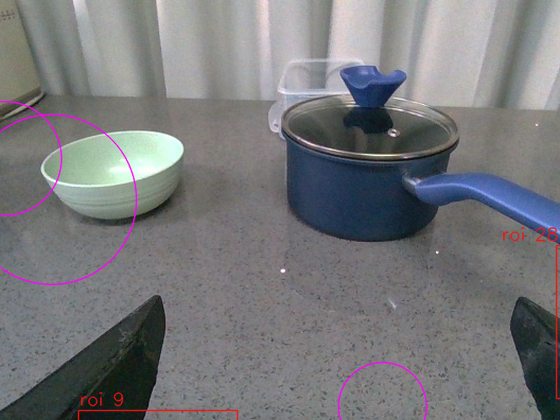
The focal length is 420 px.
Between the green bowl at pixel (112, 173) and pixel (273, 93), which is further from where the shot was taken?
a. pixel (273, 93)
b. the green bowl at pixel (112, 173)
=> a. pixel (273, 93)
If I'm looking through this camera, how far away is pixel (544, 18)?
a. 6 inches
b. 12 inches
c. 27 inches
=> c. 27 inches
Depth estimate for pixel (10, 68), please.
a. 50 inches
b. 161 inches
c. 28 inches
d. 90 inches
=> c. 28 inches
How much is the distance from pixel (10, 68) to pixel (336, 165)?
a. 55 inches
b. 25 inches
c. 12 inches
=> b. 25 inches
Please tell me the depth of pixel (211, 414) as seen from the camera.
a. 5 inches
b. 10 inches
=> b. 10 inches
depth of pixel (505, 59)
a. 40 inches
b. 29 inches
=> b. 29 inches
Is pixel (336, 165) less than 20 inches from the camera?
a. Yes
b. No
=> a. Yes
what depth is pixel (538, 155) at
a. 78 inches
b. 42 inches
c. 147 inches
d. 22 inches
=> d. 22 inches
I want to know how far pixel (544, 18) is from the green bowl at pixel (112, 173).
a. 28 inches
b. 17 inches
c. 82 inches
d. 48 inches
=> a. 28 inches
